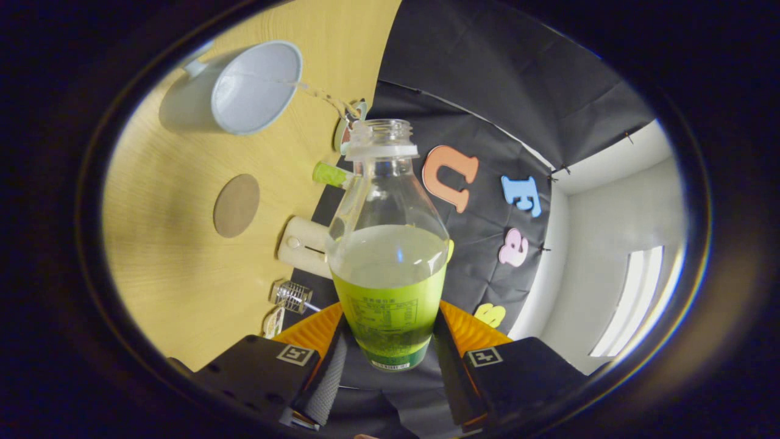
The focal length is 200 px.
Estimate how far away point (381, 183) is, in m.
0.086
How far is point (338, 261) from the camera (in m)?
0.085
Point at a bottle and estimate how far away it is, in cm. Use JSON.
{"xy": [388, 238], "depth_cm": 8.2}
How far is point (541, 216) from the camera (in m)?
1.056
